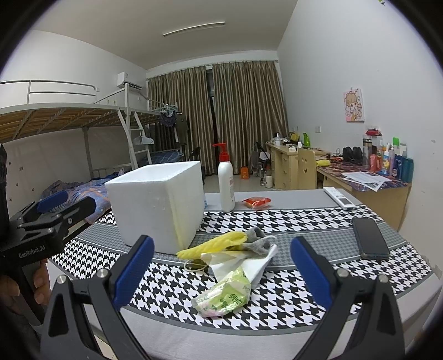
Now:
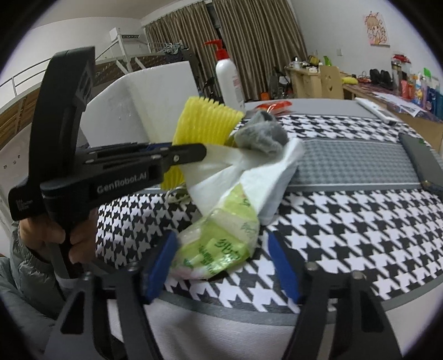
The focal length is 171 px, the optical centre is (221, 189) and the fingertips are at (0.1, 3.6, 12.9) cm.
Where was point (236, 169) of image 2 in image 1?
[237, 258]
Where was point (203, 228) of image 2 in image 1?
[222, 288]
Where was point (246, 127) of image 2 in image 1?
[251, 243]
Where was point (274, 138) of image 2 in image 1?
[264, 247]
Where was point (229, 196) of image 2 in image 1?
[234, 272]
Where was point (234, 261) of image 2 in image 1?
[238, 305]
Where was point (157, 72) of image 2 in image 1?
[184, 176]
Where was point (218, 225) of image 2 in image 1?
[231, 286]
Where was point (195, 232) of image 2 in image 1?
[216, 291]
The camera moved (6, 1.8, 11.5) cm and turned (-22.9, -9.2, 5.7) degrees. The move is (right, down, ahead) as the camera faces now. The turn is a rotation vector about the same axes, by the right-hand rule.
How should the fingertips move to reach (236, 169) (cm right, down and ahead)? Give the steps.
Same point in image 1: (237, 258)
Lens distortion: too large to triangulate
Estimated depth ≈ 15.0 cm
Right of the camera = (x − centre x) × depth / focal length = (236 − 221) × 15.0 / 171 = 1.3 cm
Down from the camera = (y − centre y) × depth / focal length = (169 − 189) × 15.0 / 171 = -1.8 cm
From the fingertips = (right, down, depth) − fingertips = (1.3, -1.8, 15.0) − (0.1, 3.6, 12.9) = (1.2, -5.4, 2.1) cm
Would closing now pinch that exact spot? no
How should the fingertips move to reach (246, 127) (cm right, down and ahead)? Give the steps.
Same point in image 1: (251, 243)
Lens distortion: too large to triangulate
Estimated depth ≈ 12.9 cm
Right of the camera ≈ 2.0 cm
Down from the camera ≈ -4.9 cm
From the fingertips = (right, down, depth) − fingertips = (2.0, -4.9, 12.9) − (0.1, 3.6, 12.9) = (1.9, -8.5, 0.0) cm
Would closing now pinch that exact spot? no
